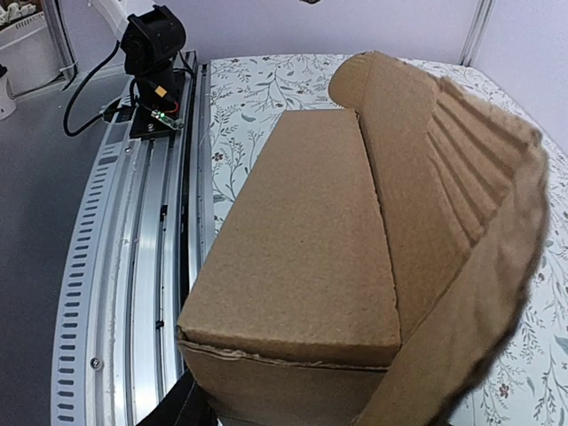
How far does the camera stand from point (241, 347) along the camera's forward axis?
57mm

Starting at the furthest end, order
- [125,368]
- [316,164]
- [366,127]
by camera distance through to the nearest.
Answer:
[125,368] → [366,127] → [316,164]

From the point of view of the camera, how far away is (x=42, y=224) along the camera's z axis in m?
0.291

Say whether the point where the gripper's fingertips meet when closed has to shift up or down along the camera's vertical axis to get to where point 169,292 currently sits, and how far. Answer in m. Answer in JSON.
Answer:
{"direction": "down", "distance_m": 0.022}

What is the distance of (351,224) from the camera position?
0.279 ft

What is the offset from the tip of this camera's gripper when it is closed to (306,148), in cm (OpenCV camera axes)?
(0.8, -8.1, 4.0)

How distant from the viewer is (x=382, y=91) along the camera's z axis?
13.7 cm

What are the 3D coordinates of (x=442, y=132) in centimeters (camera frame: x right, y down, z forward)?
(3.8, -1.9, 6.4)

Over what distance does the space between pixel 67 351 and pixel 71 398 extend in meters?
0.045

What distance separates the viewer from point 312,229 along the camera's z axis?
84 mm

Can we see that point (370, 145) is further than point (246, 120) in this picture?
No

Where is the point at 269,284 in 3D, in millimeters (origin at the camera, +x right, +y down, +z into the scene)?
(-4, 17, 68)

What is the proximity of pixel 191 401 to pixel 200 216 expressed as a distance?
26.3 cm

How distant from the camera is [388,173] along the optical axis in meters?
0.095

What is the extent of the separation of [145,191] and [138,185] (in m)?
0.017

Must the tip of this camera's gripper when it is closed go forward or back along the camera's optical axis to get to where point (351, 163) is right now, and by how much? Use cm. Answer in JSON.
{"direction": "forward", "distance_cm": 2.5}

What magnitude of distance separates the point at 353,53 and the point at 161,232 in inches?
23.97

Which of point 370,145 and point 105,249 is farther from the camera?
point 105,249

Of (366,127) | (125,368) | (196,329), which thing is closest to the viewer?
(196,329)

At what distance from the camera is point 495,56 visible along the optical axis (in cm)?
59.2

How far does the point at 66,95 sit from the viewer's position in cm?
48.4

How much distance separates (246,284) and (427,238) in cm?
4.1

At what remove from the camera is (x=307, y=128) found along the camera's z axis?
158 millimetres

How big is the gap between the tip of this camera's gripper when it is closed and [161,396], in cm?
17.5

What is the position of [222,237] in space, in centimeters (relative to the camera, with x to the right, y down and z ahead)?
(-1.8, 0.7, 8.3)

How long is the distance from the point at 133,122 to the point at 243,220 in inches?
15.81

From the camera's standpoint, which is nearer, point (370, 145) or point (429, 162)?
point (429, 162)
